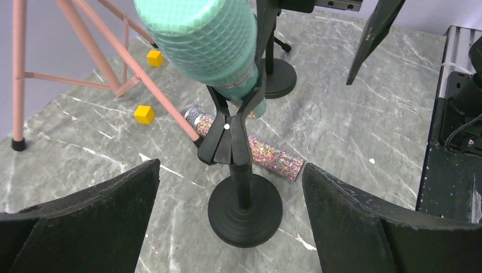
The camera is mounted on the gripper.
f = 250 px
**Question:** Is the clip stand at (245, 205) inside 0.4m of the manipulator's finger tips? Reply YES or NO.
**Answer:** YES.

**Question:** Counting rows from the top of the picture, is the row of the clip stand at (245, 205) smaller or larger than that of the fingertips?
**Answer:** Larger.

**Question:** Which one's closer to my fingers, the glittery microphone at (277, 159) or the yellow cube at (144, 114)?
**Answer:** The glittery microphone.

